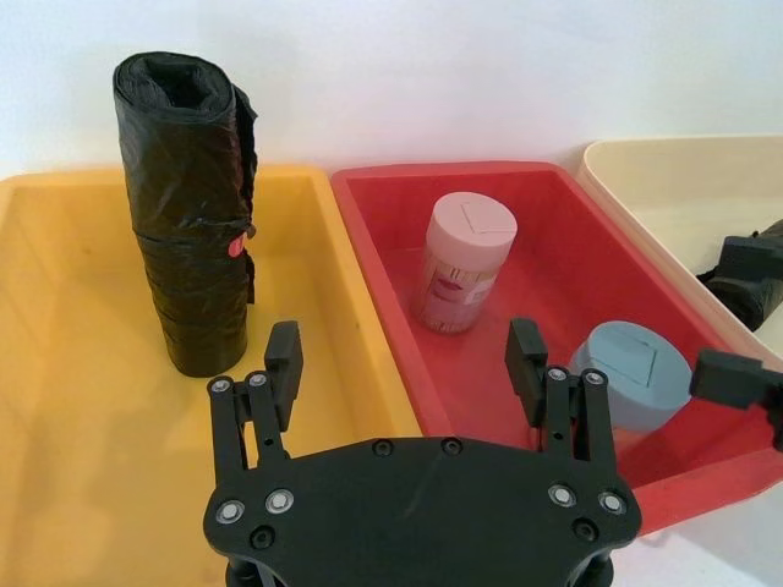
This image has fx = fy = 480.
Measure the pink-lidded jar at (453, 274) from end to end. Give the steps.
Actual span ~ 9.5 cm
Edges: (433, 328), (484, 196)
Span in pixels = sqrt((484 - 433)**2 + (328 - 196)**2) = 142 px
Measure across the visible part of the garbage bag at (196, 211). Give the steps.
Actual span ~ 4.8 cm
Edges: (133, 220), (251, 205)
Span in pixels = sqrt((251 - 133)**2 + (220 - 205)**2) = 119 px
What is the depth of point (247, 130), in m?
0.20
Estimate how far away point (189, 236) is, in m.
0.20
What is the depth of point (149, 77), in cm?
17.5
